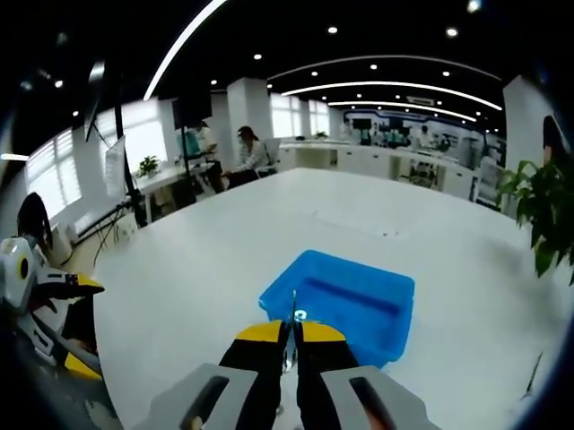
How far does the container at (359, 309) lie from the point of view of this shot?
0.23 m
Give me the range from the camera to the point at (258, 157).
2.13 m
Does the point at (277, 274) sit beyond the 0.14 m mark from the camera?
Yes
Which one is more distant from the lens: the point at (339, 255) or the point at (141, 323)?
The point at (339, 255)
